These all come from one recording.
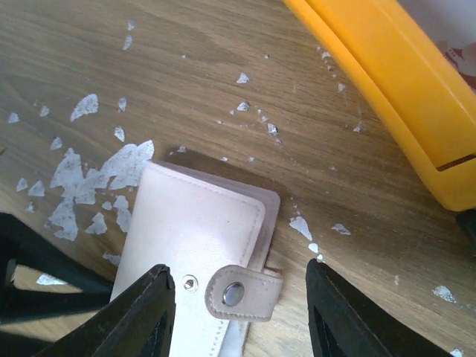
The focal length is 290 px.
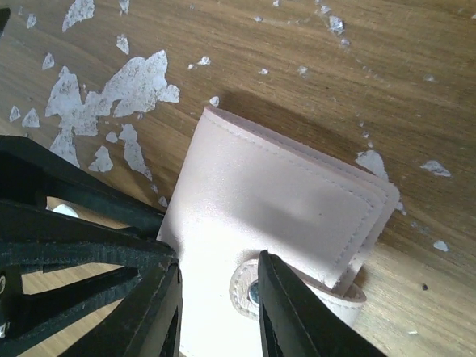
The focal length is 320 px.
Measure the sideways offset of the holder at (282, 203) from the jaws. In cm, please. right by 2.2
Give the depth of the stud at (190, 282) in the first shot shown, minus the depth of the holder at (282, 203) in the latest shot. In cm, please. 3.5
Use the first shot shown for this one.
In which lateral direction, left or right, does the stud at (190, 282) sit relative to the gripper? left
